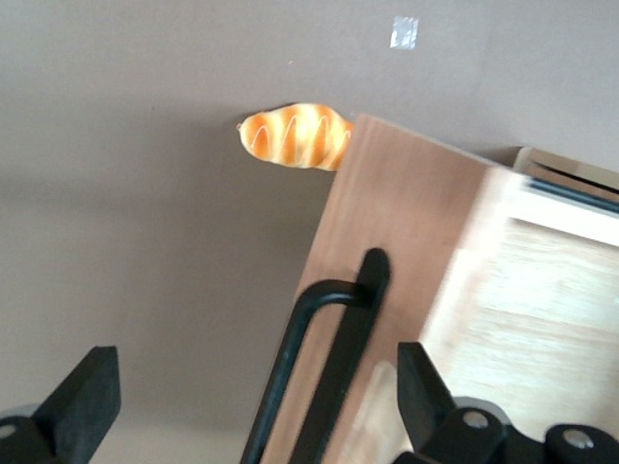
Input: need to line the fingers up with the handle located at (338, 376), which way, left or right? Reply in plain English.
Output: In the photo, the handle located at (338, 376) is found to the right of the gripper.
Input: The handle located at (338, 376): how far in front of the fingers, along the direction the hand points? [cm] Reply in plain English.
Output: Depth-wise, along the approach, the handle located at (338, 376) lies in front of the fingers by 5.3cm.
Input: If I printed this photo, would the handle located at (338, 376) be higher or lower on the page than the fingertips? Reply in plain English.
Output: In the photo, the handle located at (338, 376) appears lower than the fingertips.
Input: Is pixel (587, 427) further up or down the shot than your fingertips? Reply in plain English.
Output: Pixel (587, 427) is further down in the shot.
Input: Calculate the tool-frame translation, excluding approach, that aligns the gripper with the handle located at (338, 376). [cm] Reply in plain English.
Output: To center the handle located at (338, 376) on the tool axis, the gripper moves 3.5cm right and 5.1cm down.
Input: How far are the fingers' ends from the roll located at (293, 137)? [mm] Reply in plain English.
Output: Straight-line range from the fingertips to the roll located at (293, 137): 286mm.
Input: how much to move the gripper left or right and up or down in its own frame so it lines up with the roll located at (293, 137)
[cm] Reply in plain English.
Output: In gripper coordinates, pointing the fingers straight at the roll located at (293, 137) calls for a shift of 1.6cm right and 4.4cm up.
